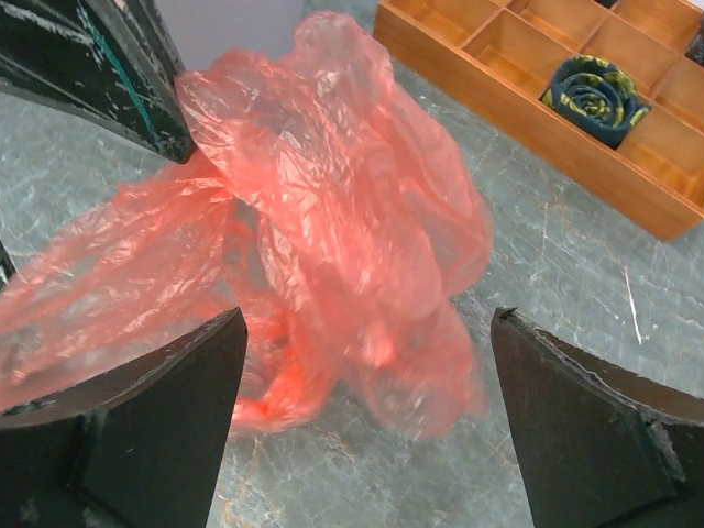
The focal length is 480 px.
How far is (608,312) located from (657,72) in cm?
27.8

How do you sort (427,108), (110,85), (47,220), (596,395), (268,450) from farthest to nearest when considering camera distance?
(427,108) > (47,220) > (268,450) > (110,85) > (596,395)

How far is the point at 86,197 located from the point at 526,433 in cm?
37.7

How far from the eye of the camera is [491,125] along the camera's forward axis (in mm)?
455

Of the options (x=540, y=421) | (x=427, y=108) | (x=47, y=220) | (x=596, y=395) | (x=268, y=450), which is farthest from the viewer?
(x=427, y=108)

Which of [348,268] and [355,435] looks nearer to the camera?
[348,268]

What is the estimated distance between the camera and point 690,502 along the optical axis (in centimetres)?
5.7

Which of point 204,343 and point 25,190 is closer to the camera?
point 204,343

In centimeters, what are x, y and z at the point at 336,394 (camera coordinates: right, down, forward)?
(-1.1, 9.3, 33.9)

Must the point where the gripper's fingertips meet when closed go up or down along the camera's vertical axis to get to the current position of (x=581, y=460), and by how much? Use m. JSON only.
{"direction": "down", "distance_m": 0.019}

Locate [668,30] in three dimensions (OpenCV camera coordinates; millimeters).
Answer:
(353, -261, 510)

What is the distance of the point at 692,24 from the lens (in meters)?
0.495

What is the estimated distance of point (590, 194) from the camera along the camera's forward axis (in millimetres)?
435

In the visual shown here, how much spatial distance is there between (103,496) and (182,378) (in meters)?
0.030

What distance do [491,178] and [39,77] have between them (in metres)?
0.369

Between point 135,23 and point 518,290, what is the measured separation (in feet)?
1.111

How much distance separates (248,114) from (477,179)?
331 millimetres

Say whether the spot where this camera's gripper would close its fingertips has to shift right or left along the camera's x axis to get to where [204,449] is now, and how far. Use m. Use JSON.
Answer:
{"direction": "left", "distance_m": 0.040}

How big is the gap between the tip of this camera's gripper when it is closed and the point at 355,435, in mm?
206

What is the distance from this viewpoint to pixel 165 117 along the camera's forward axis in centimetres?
13.1

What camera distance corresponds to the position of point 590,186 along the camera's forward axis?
431 millimetres

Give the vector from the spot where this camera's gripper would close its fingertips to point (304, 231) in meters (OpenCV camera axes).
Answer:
(-0.018, -0.026, -0.021)

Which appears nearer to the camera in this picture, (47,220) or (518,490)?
(518,490)

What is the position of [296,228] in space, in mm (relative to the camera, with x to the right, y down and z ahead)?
(-15, -10, 129)

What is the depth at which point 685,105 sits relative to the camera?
0.474 metres

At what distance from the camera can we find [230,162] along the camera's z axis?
130mm

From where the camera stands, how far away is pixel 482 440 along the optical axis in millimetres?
336
